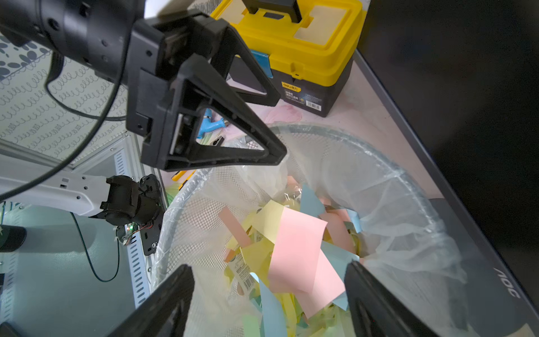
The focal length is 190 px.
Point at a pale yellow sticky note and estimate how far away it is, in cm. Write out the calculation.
Pixel: (266, 222)
Endpoints: (262, 234), (277, 202)
Size in pixels = √((277 − 262)² + (234 − 202)²) = 35 px
Physical size ≈ 5.0 cm
Depth = focal length × physical size ÷ size in pixels = 190 × 5.0 ÷ 35 = 27.1 cm
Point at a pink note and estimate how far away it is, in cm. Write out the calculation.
Pixel: (227, 216)
Endpoints: (222, 209), (247, 245)
Size in pixels = √((247 − 222)² + (245 − 209)²) = 44 px
Physical size ≈ 5.9 cm
Depth = focal length × physical size ÷ size in pixels = 190 × 5.9 ÷ 44 = 25.5 cm
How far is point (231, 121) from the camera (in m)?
0.126
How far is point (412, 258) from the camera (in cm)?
14.7
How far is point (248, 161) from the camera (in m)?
0.131
